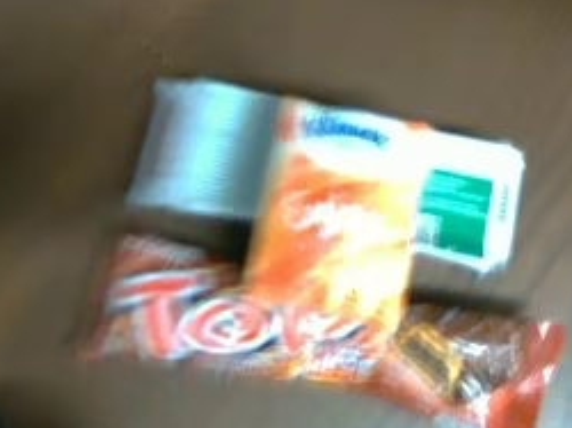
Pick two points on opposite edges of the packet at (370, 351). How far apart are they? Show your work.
Real span ≈ 18.2 cm
Opposite edges: (96, 291), (542, 390)
Span in the image = √((542 − 96)² + (390 − 291)²) = 457 px
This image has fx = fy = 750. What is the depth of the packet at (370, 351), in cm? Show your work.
Distance = focal length × real span ÷ span in the image = 750 × 18.2 ÷ 457 = 29.9 cm
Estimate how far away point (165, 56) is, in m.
0.318
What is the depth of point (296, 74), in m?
0.323
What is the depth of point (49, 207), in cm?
30.4
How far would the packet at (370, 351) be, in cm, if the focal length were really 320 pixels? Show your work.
Distance = focal length × real span ÷ span in the image = 320 × 18.2 ÷ 457 = 12.7 cm
